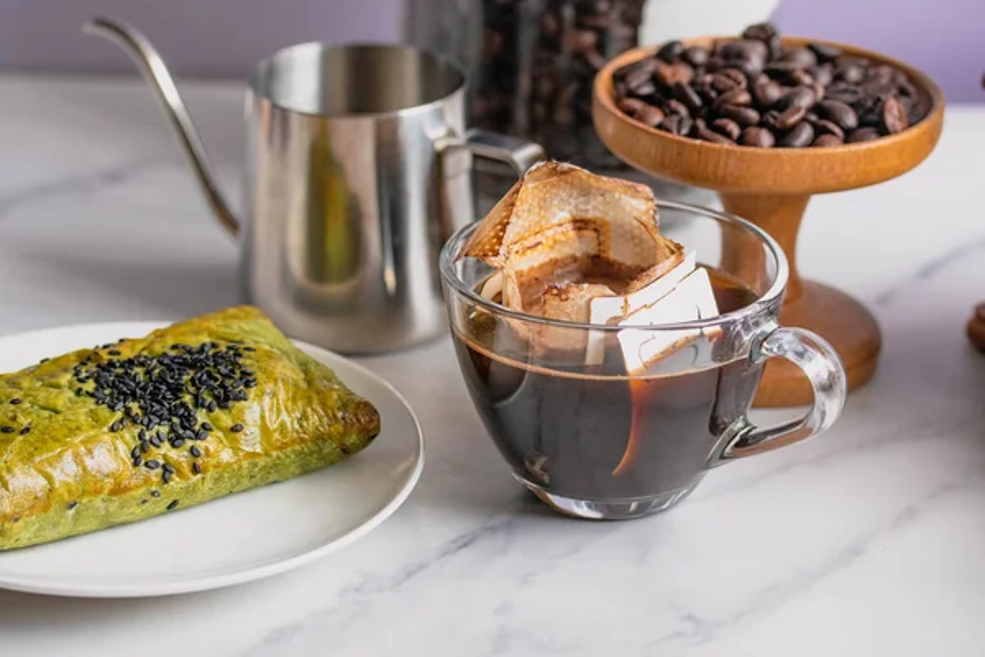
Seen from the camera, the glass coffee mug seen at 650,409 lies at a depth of 0.583 m.
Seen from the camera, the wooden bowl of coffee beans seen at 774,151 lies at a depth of 0.641 m.
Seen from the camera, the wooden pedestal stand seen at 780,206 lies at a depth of 0.680 m.
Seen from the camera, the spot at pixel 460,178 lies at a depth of 0.707 m.
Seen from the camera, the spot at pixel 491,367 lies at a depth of 0.594 m.
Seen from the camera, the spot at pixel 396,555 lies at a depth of 0.607 m.
